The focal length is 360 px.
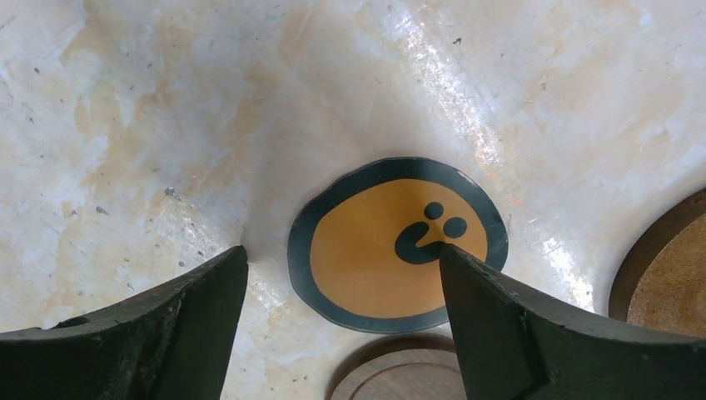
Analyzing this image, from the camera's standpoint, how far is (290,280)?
0.156 meters

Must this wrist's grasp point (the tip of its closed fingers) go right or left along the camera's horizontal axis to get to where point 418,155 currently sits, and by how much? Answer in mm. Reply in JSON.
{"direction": "right", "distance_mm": 29}

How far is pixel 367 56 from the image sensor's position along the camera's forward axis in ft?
0.410

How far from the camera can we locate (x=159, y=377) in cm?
8.0

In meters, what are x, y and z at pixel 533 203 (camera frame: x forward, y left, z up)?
(0.147, -0.074, -0.001)

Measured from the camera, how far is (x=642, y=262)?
0.150 m

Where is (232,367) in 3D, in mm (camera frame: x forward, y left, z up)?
(173, 58, -80)

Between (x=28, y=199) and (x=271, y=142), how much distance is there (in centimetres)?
9.9

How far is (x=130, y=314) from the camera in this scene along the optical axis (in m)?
0.078

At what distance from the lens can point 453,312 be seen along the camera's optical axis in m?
0.132

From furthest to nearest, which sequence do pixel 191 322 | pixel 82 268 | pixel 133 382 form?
pixel 82 268, pixel 191 322, pixel 133 382

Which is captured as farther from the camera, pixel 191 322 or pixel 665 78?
pixel 665 78

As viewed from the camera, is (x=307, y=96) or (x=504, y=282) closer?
(x=504, y=282)

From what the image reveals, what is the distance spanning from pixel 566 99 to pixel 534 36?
27mm

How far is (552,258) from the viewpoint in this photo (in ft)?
0.514

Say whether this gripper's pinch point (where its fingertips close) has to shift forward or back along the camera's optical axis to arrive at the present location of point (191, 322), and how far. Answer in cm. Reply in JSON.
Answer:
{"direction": "back", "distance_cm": 5.4}

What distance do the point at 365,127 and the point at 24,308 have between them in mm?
169

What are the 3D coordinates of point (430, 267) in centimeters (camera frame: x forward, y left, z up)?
(15.5, -3.3, -2.8)

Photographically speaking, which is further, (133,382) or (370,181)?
(370,181)

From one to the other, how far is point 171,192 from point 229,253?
3.6cm

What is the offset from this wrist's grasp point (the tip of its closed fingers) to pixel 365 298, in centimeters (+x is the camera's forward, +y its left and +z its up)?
(1.1, -0.9, -2.2)

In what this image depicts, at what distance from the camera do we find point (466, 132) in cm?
13.6

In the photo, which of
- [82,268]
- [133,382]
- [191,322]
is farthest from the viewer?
[82,268]

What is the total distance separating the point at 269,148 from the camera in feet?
0.445

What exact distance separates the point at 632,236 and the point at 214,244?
17.8 cm

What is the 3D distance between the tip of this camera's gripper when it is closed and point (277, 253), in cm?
2.8
